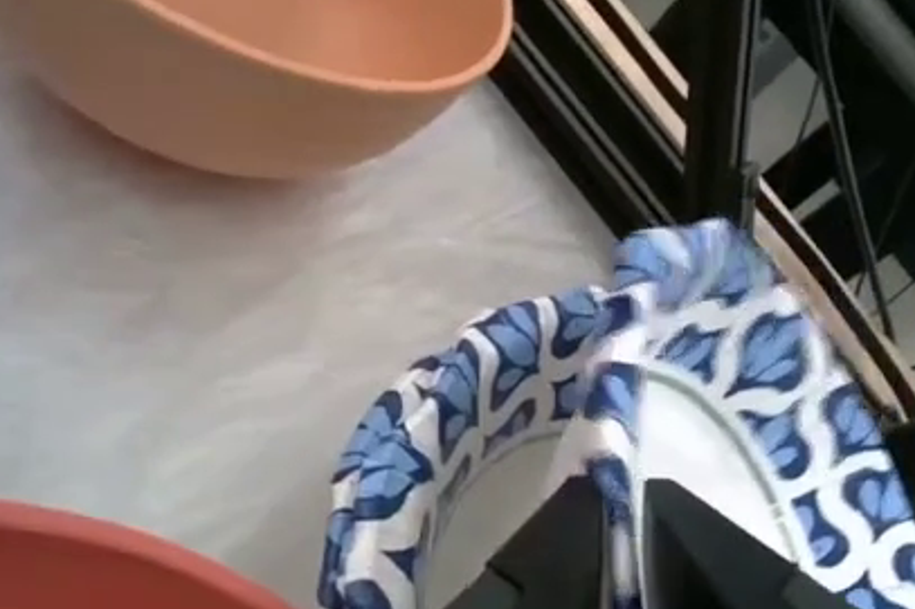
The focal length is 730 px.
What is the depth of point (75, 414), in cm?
16.9
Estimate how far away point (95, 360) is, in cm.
17.7
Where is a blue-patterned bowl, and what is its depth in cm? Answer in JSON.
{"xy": [698, 270], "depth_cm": 14.8}
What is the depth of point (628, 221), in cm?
32.3
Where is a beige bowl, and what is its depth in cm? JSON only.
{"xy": [266, 77], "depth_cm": 15.3}
